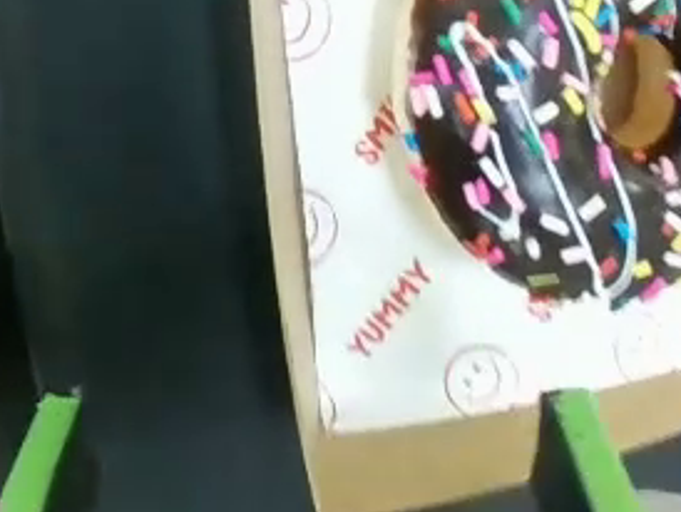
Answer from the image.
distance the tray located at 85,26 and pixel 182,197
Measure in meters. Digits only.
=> 0.042
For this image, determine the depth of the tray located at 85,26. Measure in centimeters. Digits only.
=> 17.1
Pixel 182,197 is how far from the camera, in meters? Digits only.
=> 0.187
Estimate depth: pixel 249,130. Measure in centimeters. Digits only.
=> 18.7
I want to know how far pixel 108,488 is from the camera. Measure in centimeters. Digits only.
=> 20.4
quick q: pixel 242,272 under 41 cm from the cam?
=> Yep.
